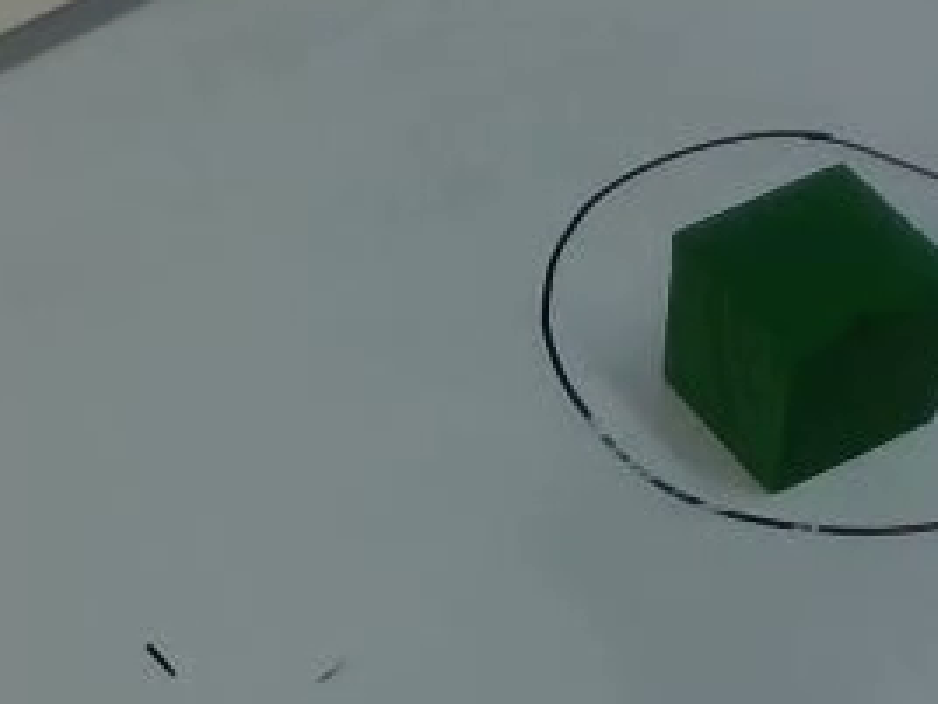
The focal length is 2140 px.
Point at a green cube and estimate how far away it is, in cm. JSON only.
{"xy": [813, 306], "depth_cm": 49.7}
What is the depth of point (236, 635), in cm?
50.6
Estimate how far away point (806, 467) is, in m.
0.53
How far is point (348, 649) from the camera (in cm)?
50.1
